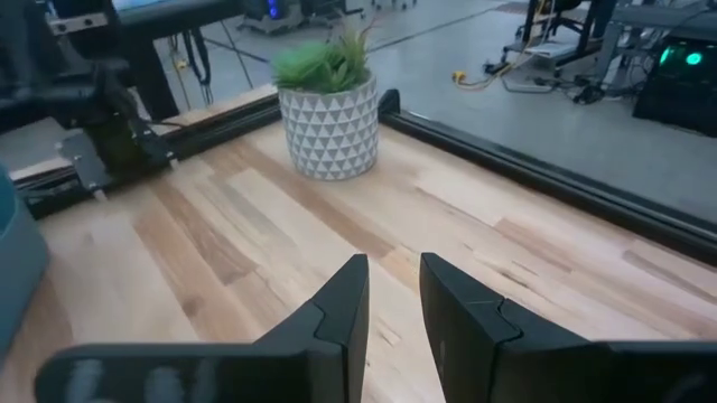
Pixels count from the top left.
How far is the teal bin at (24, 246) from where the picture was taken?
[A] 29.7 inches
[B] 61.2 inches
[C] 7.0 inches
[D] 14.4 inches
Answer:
D
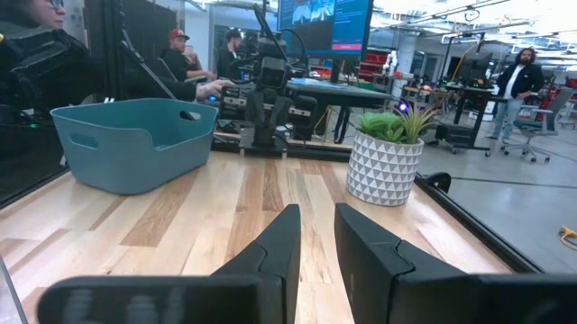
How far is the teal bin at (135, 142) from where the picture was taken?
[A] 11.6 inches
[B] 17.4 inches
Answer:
B
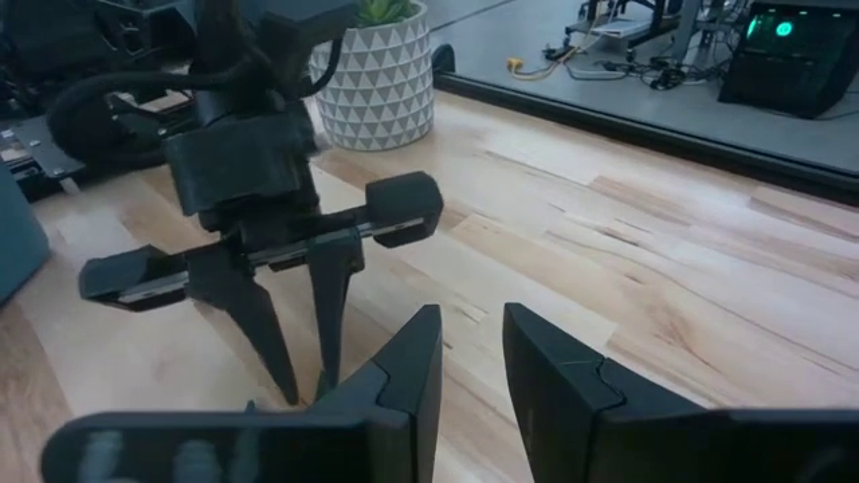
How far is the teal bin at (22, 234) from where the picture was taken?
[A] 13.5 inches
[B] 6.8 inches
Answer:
A
